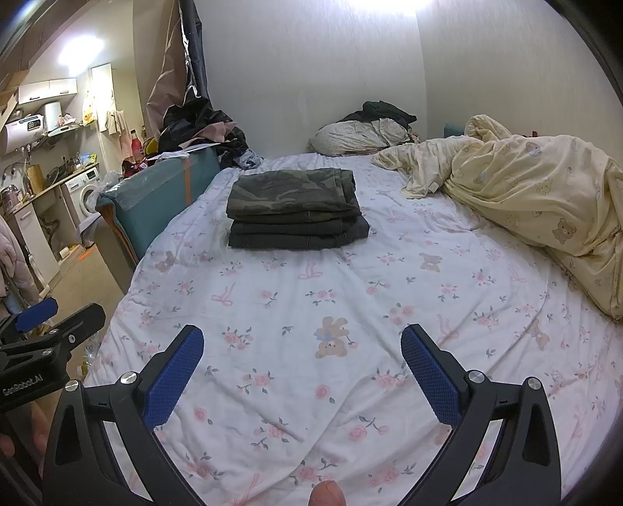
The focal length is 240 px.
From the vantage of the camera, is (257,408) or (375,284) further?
(375,284)

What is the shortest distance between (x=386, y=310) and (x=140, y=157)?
1374 millimetres

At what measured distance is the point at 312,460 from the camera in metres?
0.189

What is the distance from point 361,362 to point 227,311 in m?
0.228

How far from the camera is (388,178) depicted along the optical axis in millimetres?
925

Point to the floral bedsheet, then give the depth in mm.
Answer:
[351, 296], 399 mm

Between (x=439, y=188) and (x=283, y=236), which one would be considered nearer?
(x=283, y=236)

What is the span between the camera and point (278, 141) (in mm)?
1493

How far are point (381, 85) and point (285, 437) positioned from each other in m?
1.893

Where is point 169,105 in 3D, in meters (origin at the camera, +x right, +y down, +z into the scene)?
(-0.715, -0.832, 0.939)

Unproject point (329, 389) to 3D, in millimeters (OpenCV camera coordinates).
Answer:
(33, 157, 264)

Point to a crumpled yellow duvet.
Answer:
(545, 202)

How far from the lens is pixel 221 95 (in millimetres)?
1277

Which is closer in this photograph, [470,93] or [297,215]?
[297,215]

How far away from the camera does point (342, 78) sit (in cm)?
127.8

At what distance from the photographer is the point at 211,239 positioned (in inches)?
23.10

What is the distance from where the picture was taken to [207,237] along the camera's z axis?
0.599 metres

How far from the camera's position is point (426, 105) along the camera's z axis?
4.504ft

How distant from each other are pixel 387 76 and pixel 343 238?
61.00 inches
